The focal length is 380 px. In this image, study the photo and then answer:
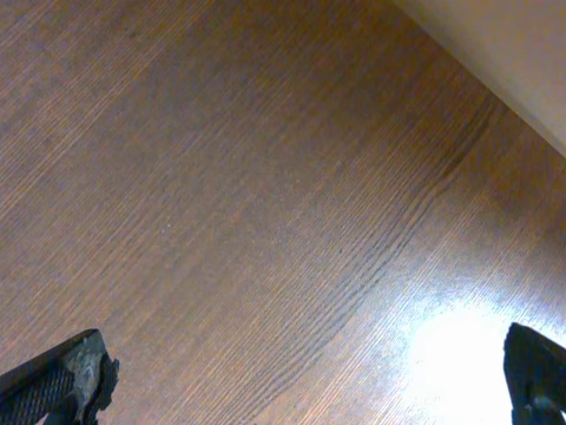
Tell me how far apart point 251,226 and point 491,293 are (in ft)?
0.750

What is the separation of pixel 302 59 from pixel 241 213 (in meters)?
0.153

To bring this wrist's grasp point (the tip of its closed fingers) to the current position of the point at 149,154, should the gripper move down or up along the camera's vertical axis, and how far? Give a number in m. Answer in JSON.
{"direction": "up", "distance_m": 0.084}

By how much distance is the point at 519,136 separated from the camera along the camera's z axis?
1.208ft

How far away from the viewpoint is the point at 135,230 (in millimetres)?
320

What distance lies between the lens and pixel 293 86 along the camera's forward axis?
34.9 centimetres

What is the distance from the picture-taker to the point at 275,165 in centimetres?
33.9

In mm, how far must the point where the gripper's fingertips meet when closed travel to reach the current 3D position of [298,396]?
255

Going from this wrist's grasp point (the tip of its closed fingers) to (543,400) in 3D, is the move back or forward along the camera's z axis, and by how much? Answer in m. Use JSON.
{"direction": "back", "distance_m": 0.020}

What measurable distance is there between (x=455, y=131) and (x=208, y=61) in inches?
9.45

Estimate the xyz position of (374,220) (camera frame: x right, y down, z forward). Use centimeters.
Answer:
(8.2, 0.7, 34.4)

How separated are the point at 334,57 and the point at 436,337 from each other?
272mm

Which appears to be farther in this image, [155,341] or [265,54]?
[265,54]

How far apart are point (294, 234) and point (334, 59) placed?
6.60 inches

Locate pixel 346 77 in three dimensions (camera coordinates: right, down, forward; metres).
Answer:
(0.059, -0.126, 0.355)

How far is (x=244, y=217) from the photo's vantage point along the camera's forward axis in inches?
13.03

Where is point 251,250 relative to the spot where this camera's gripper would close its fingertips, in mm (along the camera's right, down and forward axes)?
(-28, -2, 234)

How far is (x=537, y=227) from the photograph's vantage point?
36.0 cm

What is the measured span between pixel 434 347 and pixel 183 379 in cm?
21.8

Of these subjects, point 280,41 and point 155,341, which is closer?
point 155,341

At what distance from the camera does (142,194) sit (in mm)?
324

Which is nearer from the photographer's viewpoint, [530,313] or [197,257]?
[197,257]

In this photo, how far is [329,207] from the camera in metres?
0.340

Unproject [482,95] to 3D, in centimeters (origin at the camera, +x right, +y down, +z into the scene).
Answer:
(19.6, -11.5, 36.9)

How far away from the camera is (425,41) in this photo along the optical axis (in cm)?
36.8
